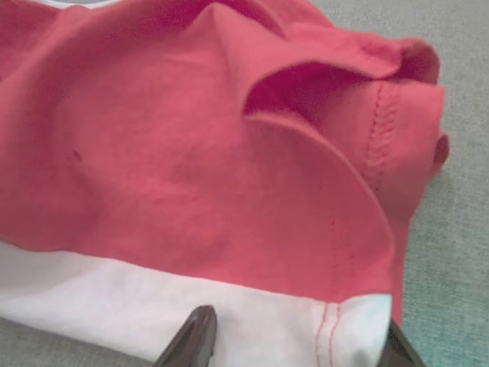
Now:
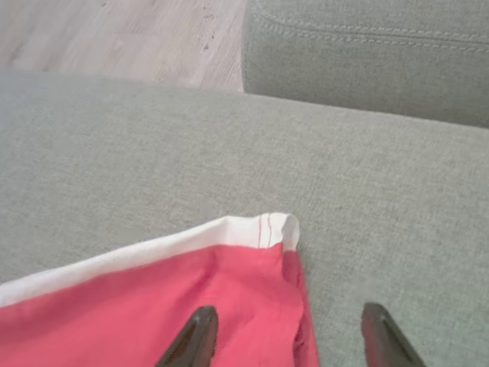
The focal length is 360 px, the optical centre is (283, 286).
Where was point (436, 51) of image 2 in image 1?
out of view
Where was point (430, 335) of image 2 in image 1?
[398, 12]
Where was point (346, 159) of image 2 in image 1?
out of view
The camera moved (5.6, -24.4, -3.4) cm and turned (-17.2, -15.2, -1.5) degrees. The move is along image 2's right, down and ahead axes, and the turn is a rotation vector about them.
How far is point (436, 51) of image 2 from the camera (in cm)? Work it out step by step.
In image 1: out of view, so can't triangulate
Depth by eye ≈ 28.8 cm
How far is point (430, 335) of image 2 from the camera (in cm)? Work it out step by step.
In image 1: (398, 12)
Lens distortion: too large to triangulate
Depth by eye ≈ 16.7 cm
